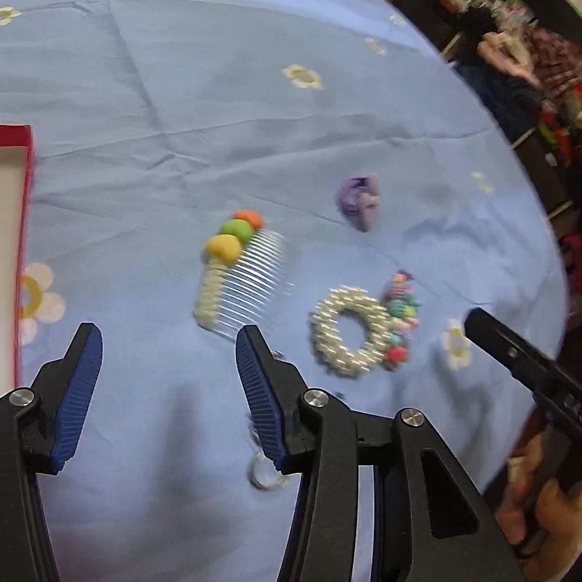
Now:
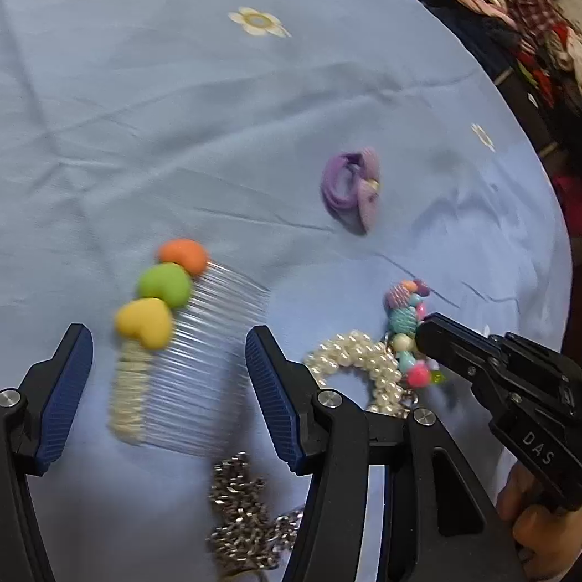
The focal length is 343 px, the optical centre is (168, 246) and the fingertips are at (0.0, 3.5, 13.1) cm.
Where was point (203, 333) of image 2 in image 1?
[258, 264]
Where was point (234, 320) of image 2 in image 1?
[277, 260]
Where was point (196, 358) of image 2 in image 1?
[252, 277]
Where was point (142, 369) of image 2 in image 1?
[220, 274]
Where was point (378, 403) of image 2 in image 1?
[372, 341]
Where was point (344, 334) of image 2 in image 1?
[347, 285]
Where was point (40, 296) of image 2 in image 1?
[157, 228]
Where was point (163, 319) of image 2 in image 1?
[236, 246]
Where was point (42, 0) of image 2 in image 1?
[149, 38]
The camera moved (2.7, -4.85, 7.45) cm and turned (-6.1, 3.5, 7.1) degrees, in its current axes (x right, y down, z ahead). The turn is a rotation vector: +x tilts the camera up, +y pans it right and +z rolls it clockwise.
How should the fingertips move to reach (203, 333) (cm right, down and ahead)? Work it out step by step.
In image 1: (258, 264)
Lens distortion: small
Without the rotation = (258, 264) rotated by (6.1, -3.5, -7.1) degrees = (235, 218)
Disparity in y = 218 - 333 = -115 px
Pixels from centre = 218 - 246 = -28 px
Depth = (focal length * move down - pixels from centre * move ahead) / disparity = (343 * (-4.85) - (-28) * 7.45) / (-115) = (-1663.55 - (-208.6)) / (-115) = -1454.95 / (-115) = 12.7 cm
Right of the camera = (x - centre x) * depth / focal length = (203 - 168) * 12.7 / 343 = 1.3 cm
Down from the camera = (y - centre y) * depth / focal length = (333 - 246) * 12.7 / 343 = 3.2 cm
Offset = (right, down, depth) - fingertips = (1.3, 3.2, 12.7) - (0.0, 3.5, 13.1) = (1.3, -0.3, -0.4) cm
If I closed now, would that point be between the fingertips? yes
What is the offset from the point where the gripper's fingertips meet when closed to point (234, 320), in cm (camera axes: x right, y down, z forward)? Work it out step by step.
In image 1: (277, 260)
Lens distortion: small
Without the rotation = (277, 260) rotated by (6.1, -3.5, -7.1) degrees = (253, 211)
Disparity in y = 211 - 320 = -109 px
Pixels from centre = 211 - 246 = -35 px
Depth = (focal length * move down - pixels from centre * move ahead) / disparity = (343 * (-4.85) - (-35) * 7.45) / (-109) = (-1663.55 - (-260.75)) / (-109) = -1402.8 / (-109) = 12.9 cm
Right of the camera = (x - centre x) * depth / focal length = (234 - 168) * 12.9 / 343 = 2.5 cm
Down from the camera = (y - centre y) * depth / focal length = (320 - 246) * 12.9 / 343 = 2.8 cm
Offset = (right, down, depth) - fingertips = (2.5, 2.8, 12.9) - (0.0, 3.5, 13.1) = (2.5, -0.7, -0.2) cm
If I closed now, would that point be between the fingertips? maybe
